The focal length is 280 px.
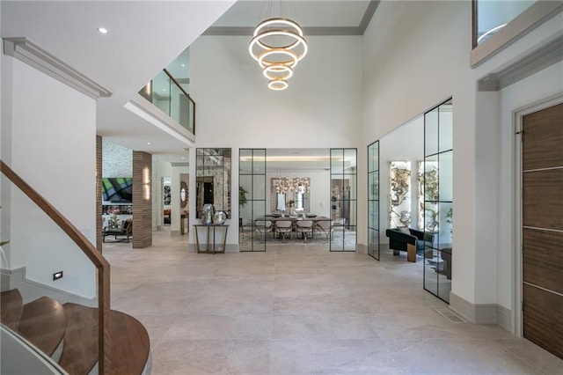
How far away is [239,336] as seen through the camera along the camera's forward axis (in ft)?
10.7

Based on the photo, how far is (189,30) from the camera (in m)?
2.84

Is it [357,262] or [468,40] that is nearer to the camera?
[468,40]

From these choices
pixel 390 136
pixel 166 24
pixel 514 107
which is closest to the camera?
pixel 166 24

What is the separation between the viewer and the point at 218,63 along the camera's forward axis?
27.7ft

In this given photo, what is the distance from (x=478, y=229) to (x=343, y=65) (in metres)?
6.53

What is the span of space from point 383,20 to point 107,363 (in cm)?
806

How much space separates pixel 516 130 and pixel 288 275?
4.45m

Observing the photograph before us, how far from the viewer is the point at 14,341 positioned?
188 cm

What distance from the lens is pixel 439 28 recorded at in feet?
14.3

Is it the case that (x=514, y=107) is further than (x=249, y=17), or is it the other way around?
(x=249, y=17)

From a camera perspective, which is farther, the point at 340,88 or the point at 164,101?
the point at 340,88

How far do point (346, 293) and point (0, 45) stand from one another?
5.40 metres

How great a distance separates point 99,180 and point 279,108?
204 inches

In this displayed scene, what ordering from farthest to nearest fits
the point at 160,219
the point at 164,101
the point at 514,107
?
the point at 160,219 → the point at 164,101 → the point at 514,107

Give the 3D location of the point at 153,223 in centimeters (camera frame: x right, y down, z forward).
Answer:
(-602, 167, 1300)

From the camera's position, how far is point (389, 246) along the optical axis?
808 centimetres

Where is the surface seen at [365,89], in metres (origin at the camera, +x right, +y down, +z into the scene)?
(2.48, -2.89, 8.15)

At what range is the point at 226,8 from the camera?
258 centimetres

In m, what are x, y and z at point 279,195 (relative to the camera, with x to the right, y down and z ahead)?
(-0.12, 0.44, 14.50)

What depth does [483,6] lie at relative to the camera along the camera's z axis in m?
3.48

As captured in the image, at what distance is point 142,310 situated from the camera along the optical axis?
13.2ft

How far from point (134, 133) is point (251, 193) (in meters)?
3.70
